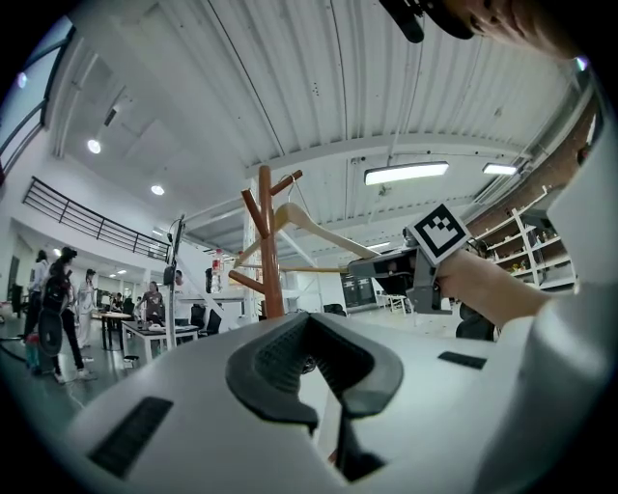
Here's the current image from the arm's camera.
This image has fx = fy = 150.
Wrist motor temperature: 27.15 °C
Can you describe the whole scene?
A gripper is in the foreground of a large white room with a corrugated ceiling, and a brown wooden stand with pegs and a pale hanger is just beyond it. A hand-held device with a black and white square marker is near the hanger on the right. People stand and sit around tables on the left, and white shelves line the wall on the right.
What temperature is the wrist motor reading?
27.15 °C
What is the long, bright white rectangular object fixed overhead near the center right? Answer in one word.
Light
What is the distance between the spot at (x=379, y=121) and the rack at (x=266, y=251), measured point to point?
They're about 6ft apart.
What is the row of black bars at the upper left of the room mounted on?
The edge of a white balcony
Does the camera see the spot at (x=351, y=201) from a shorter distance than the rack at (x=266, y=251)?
Nope
